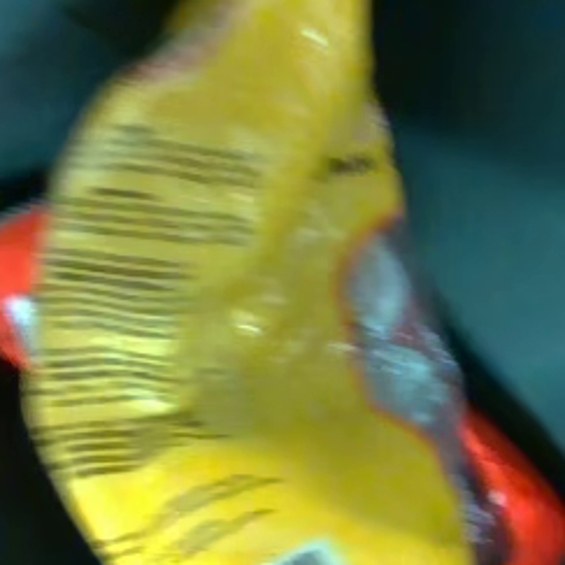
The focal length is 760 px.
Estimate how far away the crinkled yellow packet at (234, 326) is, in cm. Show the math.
Real span ≈ 6.9 cm
Edges: (24, 370), (405, 292)
Apparent span = sqrt((405 - 24)^2 + (370 - 292)^2) = 389 px
Depth = focal length * real span / apparent span = 760 * 6.9 / 389 = 13.5 cm
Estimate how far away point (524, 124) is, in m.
0.191
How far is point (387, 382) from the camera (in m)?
0.132
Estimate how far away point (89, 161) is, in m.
0.120
